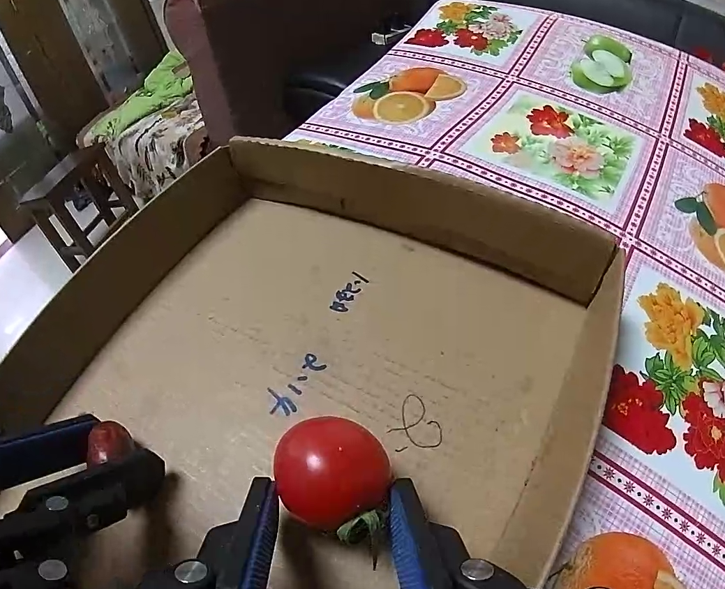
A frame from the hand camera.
Distance of the red tomato at 331,471 from camera < 22 centimeters?
Yes
what is distance of the spot at 288,532 to the camera
Roughly 11.7 centimeters
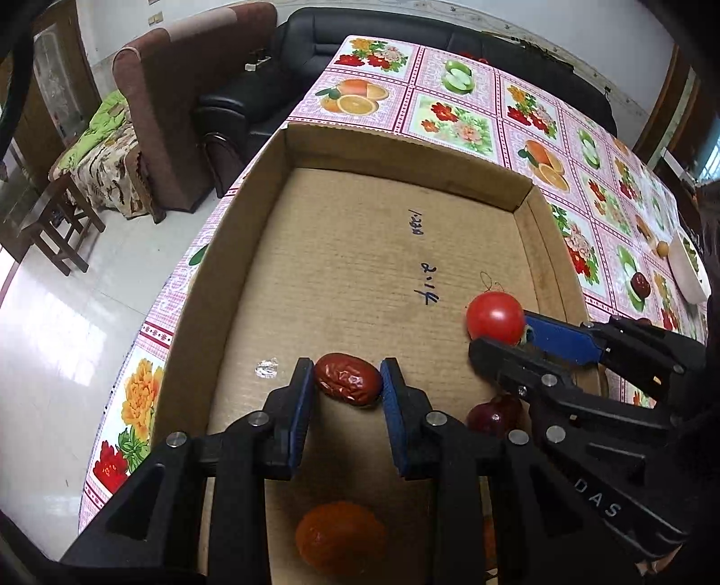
Distance of the wrinkled red date at 347,380 from camera < 5 centimeters?
No
what is distance of the shallow cardboard box at 405,149 to the camera
Roughly 17.7 centimeters
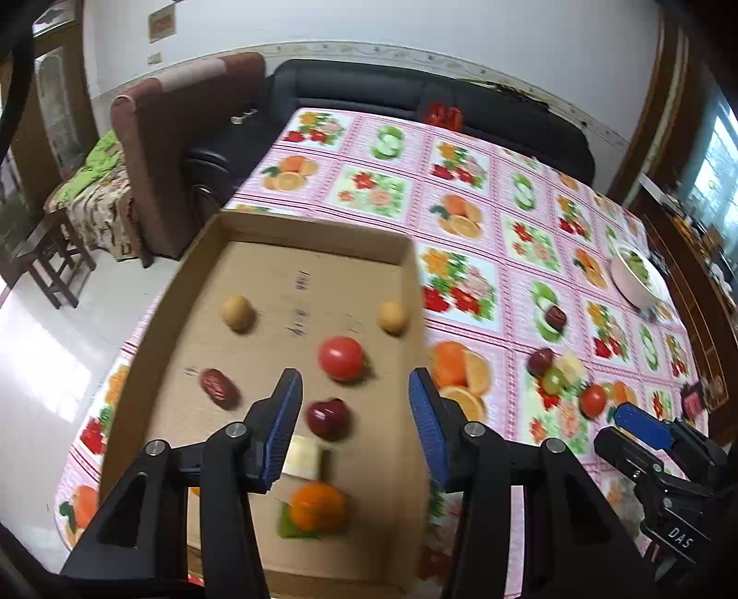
Distance of the dark red plum at 328,418 from camera < 10 centimeters?
No
what is distance of the spot at 487,280 to the camera
Roughly 29.9 centimeters
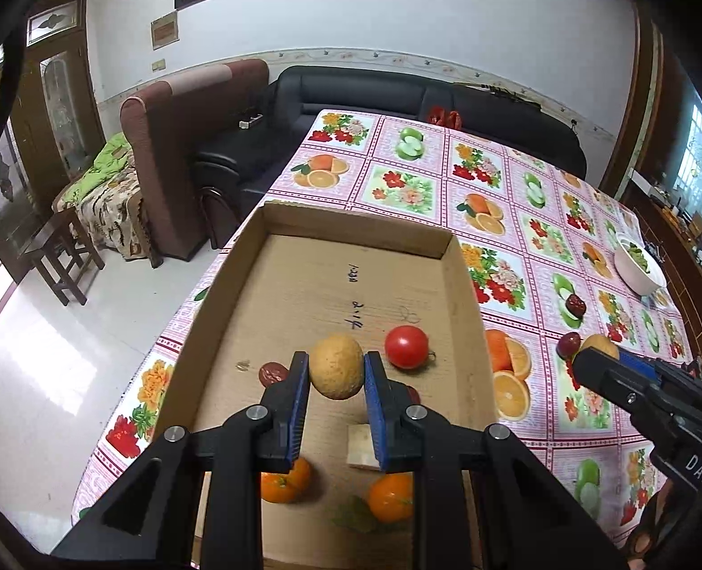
Distance of the cardboard tray at 354,228 from camera < 20 centimeters?
No
what is distance of the pale cube at 361,452 to the camera
Roughly 13.8 centimeters
